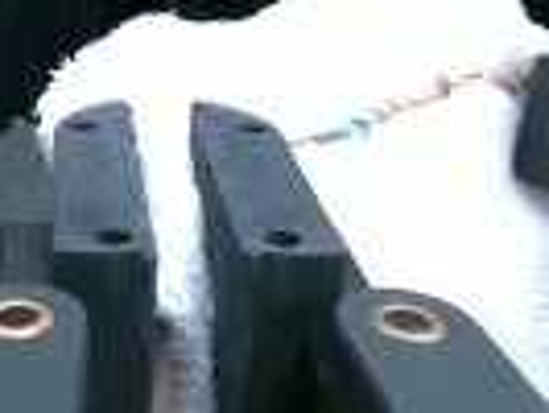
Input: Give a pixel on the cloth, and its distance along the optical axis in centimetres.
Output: column 435, row 171, 14.3 cm
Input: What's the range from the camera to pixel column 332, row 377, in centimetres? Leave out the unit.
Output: 7.4
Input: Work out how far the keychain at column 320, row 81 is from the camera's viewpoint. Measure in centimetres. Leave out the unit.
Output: not in this picture
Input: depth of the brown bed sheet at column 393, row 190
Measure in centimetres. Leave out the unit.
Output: not in view
